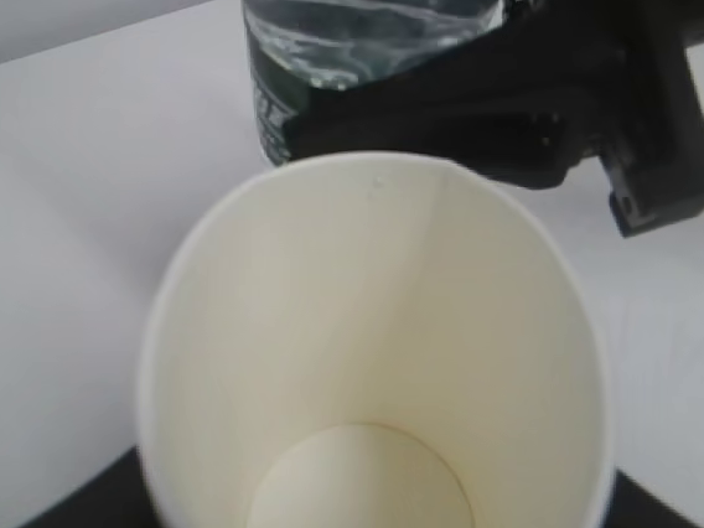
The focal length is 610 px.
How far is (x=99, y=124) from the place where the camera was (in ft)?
1.147

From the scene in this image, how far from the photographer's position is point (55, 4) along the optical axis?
15.51 inches

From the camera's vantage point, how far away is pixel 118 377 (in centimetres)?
24.0

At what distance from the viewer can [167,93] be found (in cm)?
37.7

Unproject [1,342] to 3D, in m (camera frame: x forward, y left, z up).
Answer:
(0.246, 0.139, -0.031)

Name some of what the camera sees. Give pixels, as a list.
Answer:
- cup (371, 389)

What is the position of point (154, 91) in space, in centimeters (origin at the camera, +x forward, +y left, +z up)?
(37.8, 12.2, 10.7)

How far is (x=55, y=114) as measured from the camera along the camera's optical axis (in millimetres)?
352

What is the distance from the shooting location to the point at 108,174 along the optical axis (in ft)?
1.055

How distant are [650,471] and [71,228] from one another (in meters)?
0.270

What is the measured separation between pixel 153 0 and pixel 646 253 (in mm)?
369

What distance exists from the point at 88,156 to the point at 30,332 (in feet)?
0.383

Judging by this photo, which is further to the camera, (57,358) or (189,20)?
(189,20)

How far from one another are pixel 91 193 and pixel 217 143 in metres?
0.074

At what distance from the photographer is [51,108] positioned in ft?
1.166

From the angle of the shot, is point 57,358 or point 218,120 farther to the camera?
point 218,120

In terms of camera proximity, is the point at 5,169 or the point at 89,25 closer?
the point at 5,169

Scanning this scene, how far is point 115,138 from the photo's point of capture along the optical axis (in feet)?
1.123
